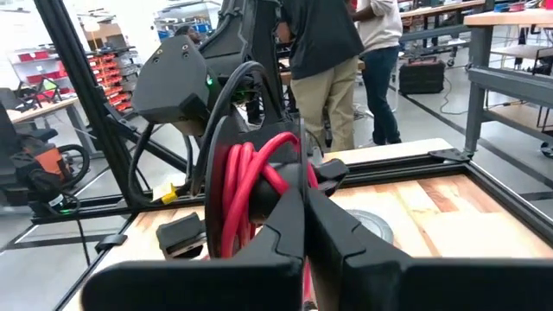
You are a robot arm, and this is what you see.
Q: For my depth test, please say which of the spot at <527, 244> and the spot at <104, 61> is the farther object.
A: spot at <104, 61>
Q: I'm trying to tell which is farther from the camera, the spot at <510, 15> or the spot at <54, 148>.
A: spot at <54, 148>
Q: The spot at <473, 134> vs the spot at <511, 216>, which is nearer the lens?
A: spot at <511, 216>
Q: what's the real distance the spot at <104, 61> to the spot at <527, 244>
(Unit: metres) Leave out the unit.
A: 5.16
Q: distance camera the spot at <421, 66>
(Unit: metres) Leave out the unit.
A: 3.60
Q: Please compute the straight-line distance between the spot at <510, 15> and the spot at <473, 134>. (Unit: metres) Leave out the unit.
A: 0.75
